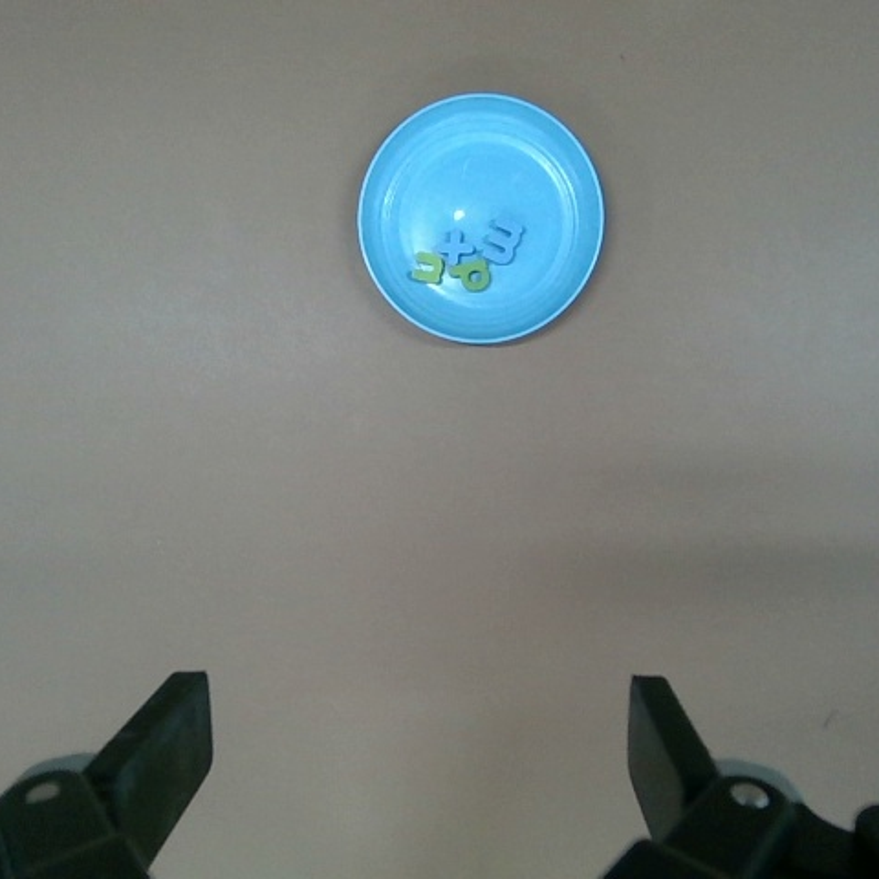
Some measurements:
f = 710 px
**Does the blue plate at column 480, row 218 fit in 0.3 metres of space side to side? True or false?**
True

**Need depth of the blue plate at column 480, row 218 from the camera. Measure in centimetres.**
59.3 centimetres

